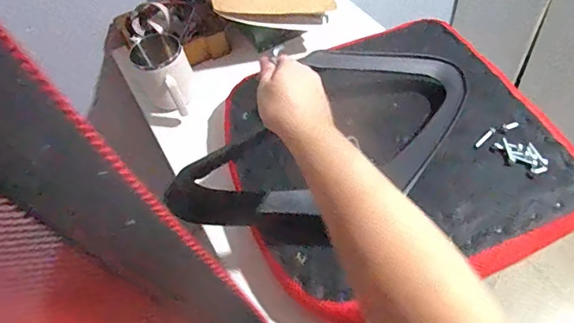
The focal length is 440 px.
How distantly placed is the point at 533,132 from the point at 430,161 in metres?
0.181

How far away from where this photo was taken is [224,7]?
722 millimetres

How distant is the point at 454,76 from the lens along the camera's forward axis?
64.5 centimetres

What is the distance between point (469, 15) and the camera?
1.330 m

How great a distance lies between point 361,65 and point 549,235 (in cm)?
35.6

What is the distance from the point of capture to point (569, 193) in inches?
21.55

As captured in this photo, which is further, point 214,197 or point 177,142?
point 177,142

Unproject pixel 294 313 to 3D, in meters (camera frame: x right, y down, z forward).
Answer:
(0.012, 0.215, 0.630)

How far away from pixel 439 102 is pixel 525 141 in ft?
0.434

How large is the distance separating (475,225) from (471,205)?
0.028m

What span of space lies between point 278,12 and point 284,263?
16.87 inches

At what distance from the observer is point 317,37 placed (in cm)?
93.6

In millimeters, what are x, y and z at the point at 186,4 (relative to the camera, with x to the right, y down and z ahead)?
(-208, -325, 915)

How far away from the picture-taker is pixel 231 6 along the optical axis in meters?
0.730

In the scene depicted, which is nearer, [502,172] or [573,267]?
[502,172]

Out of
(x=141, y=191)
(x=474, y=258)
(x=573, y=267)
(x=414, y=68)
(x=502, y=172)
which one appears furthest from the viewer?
(x=573, y=267)

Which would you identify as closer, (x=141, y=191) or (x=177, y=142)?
(x=141, y=191)

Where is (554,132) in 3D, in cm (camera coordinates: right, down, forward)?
(38.8, -4.1, 60.5)

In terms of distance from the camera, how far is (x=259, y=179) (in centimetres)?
64.7

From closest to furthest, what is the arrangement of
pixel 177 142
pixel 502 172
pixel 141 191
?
pixel 141 191 → pixel 502 172 → pixel 177 142

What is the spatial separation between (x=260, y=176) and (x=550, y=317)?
1035mm

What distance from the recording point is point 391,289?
28.3 centimetres

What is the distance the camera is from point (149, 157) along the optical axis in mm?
1031
